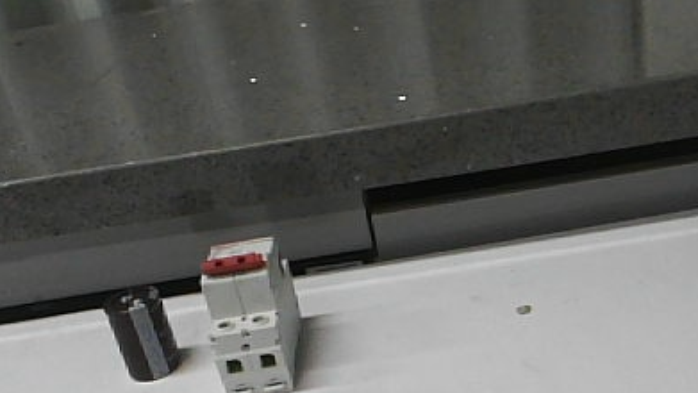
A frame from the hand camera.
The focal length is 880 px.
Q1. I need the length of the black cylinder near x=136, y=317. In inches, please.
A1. around 2.0 inches

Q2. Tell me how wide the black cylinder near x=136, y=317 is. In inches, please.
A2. Just about 1.1 inches.

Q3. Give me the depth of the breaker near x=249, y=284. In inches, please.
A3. I'd say 17.6 inches.

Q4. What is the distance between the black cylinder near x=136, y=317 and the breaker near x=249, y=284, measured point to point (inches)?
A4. Close to 2.9 inches.

